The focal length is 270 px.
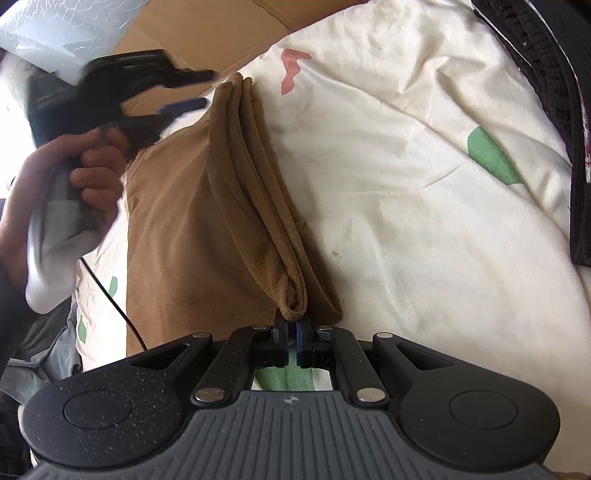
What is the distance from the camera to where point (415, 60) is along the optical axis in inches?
6.46

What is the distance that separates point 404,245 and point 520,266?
6.6 centimetres

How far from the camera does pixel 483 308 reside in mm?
104

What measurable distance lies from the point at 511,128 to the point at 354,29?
0.201 meters

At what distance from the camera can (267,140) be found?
0.819ft

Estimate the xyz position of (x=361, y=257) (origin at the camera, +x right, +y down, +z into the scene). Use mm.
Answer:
(41, 6, 156)

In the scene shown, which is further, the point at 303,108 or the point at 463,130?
the point at 303,108

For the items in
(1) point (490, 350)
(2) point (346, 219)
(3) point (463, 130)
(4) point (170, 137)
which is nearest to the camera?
(1) point (490, 350)

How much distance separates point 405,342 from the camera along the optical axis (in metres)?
0.080

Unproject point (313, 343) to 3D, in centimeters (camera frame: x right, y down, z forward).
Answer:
(0.8, 3.4, 9.3)

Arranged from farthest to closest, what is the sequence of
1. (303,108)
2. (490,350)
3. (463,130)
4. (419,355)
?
1. (303,108)
2. (463,130)
3. (490,350)
4. (419,355)

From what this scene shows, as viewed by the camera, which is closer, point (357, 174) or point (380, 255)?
point (380, 255)

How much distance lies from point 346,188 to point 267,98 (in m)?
0.179

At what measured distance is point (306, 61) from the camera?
233 millimetres

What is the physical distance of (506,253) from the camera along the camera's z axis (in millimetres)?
101

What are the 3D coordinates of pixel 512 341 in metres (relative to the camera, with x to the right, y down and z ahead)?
(0.102, 0.043, 0.089)

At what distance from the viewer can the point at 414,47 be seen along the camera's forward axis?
165mm

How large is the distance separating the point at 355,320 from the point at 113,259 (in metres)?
0.481

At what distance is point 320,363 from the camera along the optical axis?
8.9cm

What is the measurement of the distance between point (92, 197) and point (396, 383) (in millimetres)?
225

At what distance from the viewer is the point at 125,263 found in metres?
0.403

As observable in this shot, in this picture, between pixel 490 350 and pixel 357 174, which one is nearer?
pixel 490 350

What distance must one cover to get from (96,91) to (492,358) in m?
0.309
